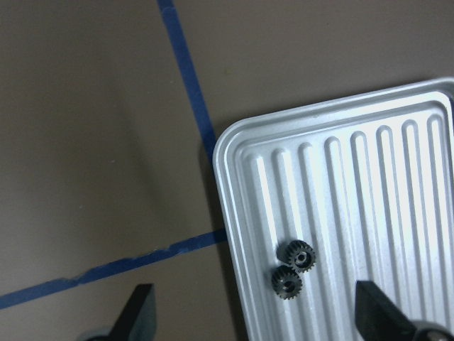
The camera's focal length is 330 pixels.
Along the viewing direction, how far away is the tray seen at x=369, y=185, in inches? 9.8 in
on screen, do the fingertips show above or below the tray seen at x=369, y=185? below
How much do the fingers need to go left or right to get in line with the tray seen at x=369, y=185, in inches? 3.7 in right
